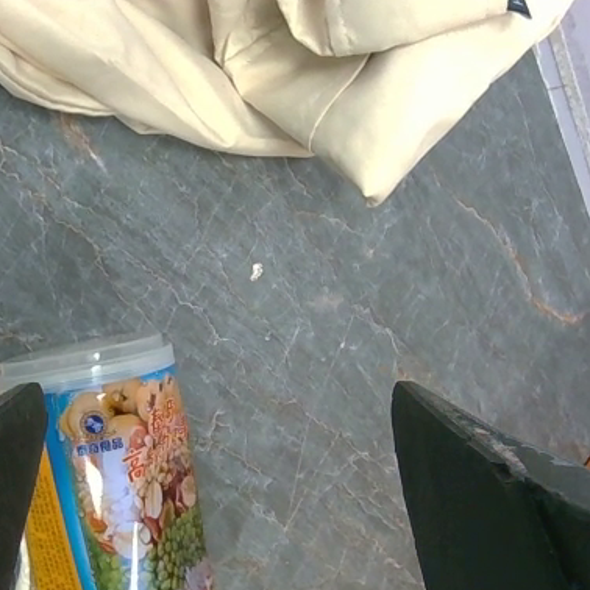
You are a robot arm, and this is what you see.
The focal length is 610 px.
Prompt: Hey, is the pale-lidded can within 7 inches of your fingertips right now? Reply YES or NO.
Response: YES

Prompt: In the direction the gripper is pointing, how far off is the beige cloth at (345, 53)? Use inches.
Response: 6.3 inches

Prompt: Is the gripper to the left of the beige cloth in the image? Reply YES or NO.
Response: YES

